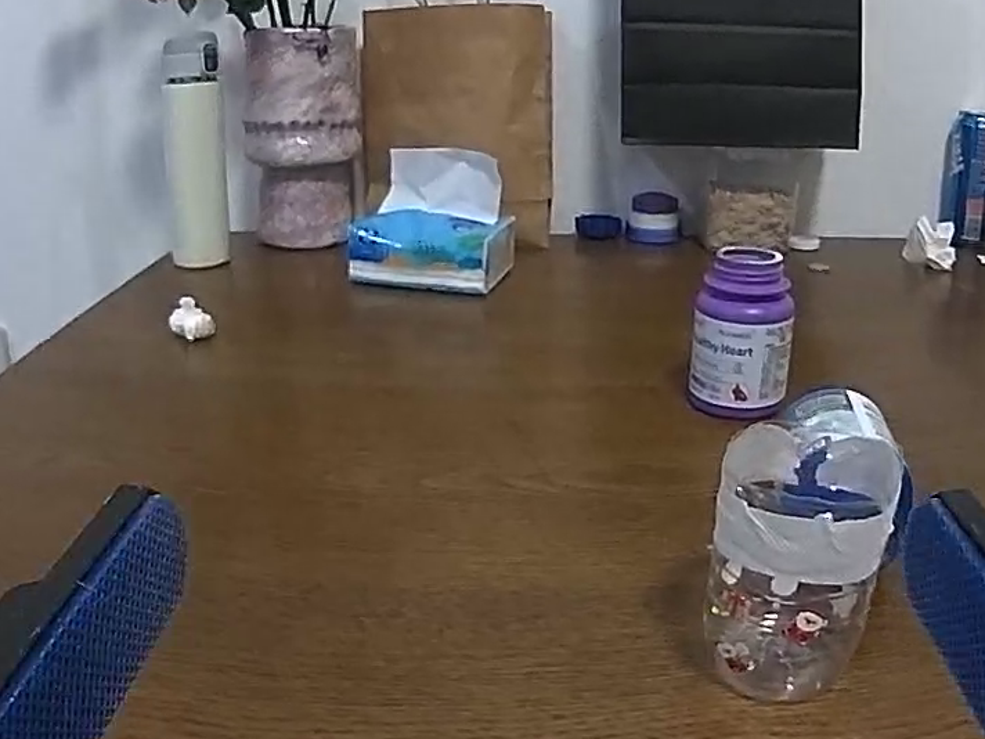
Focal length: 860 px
width across the purple bottle at pixel column 743, row 310 = 2.4 inches
the purple bottle at pixel column 743, row 310 long side = 4.1 inches
nearer the camera, the purple bottle at pixel column 743, row 310 or the tissue box at pixel column 406, row 248 = the purple bottle
